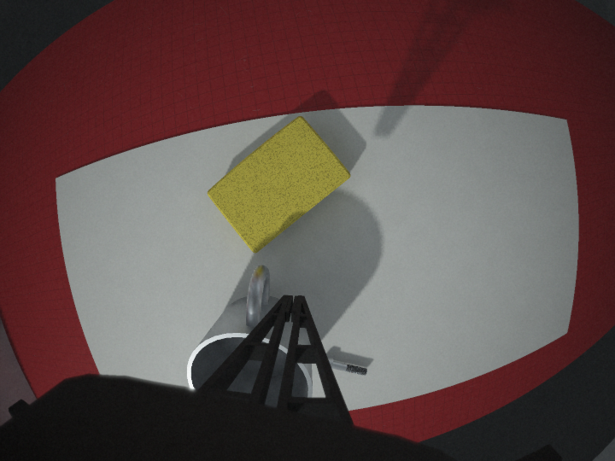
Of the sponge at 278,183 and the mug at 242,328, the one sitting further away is the sponge.
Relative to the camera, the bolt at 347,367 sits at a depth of 0.23 m.
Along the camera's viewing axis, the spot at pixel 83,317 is 0.24 m out.
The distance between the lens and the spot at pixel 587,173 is 0.23 m.
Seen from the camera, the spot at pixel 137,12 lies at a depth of 0.20 m.
